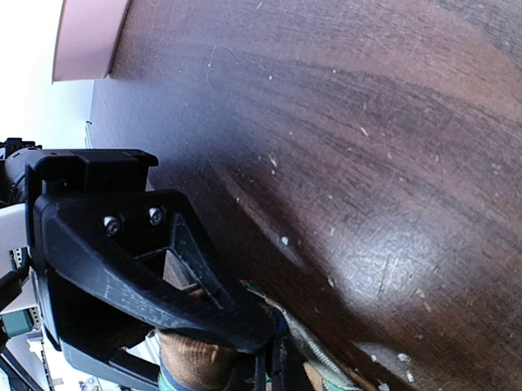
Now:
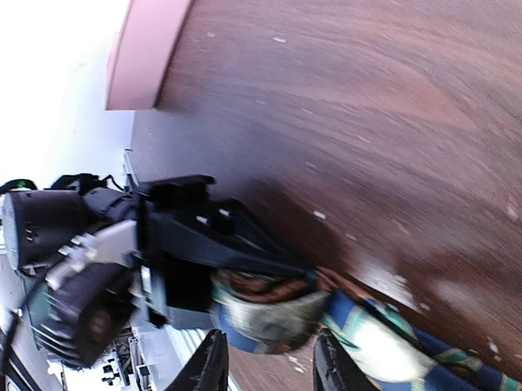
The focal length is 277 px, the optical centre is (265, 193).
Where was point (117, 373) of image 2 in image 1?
hidden
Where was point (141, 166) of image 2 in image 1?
[97, 141]
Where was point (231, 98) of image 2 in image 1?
[177, 62]
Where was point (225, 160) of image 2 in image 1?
[170, 142]
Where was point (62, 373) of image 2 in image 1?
[42, 351]
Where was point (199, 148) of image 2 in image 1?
[145, 125]
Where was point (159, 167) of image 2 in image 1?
[111, 144]
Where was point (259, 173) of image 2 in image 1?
[207, 164]
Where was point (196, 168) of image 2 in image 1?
[142, 149]
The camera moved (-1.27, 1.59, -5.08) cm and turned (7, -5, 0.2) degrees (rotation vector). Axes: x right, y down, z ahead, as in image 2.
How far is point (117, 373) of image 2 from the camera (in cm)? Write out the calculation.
In image 1: hidden, so can't triangulate
Depth by eye ≈ 231.5 cm
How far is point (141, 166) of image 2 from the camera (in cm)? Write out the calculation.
In image 1: (97, 141)
Lens distortion: too large to triangulate
Depth by eye ≈ 49.1 cm
